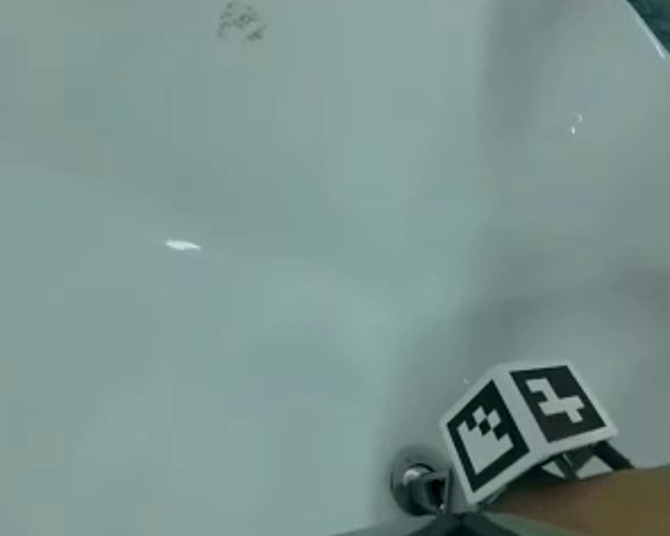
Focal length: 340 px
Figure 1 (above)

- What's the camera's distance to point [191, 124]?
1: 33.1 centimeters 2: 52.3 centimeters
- 1
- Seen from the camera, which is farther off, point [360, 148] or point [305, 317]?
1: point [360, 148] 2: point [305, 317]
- 2
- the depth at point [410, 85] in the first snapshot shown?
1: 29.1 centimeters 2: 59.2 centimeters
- 1
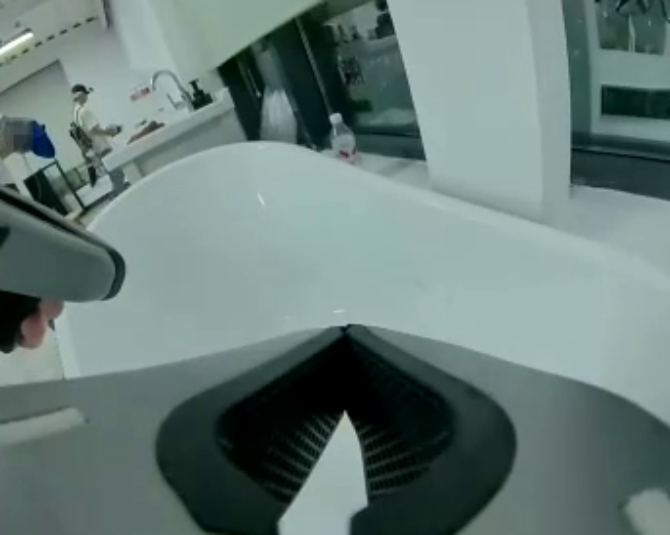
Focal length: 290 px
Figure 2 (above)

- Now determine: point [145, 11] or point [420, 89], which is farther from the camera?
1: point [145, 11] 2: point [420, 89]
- 1
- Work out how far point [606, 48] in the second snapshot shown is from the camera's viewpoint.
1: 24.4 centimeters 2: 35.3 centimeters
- 2
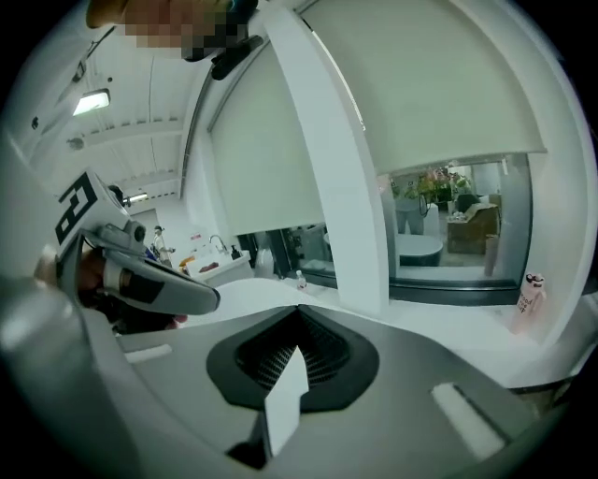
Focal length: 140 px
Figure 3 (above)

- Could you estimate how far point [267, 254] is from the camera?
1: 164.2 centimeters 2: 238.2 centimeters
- 1
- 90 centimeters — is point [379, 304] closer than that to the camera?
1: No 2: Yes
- 2
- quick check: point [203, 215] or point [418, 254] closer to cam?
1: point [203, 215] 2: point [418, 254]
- 2
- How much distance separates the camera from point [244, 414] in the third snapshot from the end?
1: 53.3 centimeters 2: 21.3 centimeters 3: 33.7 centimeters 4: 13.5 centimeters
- 3
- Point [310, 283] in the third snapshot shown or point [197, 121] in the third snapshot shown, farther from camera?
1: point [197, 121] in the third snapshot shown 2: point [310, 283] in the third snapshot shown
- 1
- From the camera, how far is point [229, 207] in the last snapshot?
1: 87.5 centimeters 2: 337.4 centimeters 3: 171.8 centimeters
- 3
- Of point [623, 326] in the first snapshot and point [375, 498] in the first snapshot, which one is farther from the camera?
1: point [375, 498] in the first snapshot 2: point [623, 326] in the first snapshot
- 1
